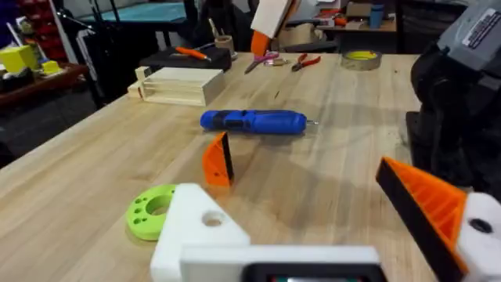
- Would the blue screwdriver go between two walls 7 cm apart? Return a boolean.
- true
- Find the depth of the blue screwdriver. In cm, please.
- roughly 52.6 cm
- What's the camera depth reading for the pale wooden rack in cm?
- roughly 69.4 cm
